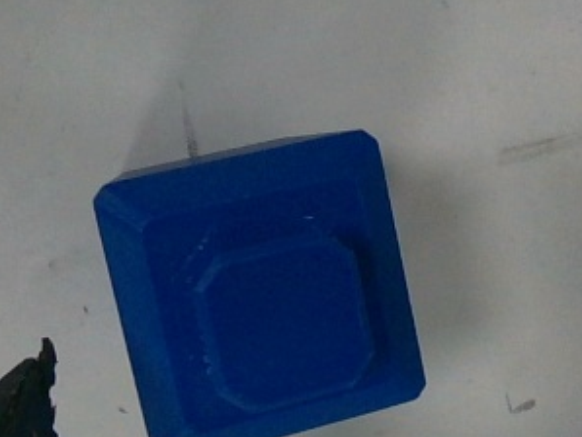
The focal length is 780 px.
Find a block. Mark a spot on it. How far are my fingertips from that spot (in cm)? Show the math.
Where the fingertips would meet: pixel (337, 363), depth: about 10.0 cm
Block: pixel (250, 256), depth: about 10.5 cm
Ahead = object depth - fingertip depth = 10.5 - 10.0 = 0.5 cm
Right of the fingertips: about -1.1 cm
Down from the fingertips: about -1.3 cm
Total distance = sqrt(ahead^2 + right^2 + down^2) = sqrt(0.5^2 + (-1.1)^2 + (-1.3)^2) = 1.8 cm
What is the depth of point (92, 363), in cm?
18.5
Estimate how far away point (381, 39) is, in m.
0.193
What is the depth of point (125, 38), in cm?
18.2
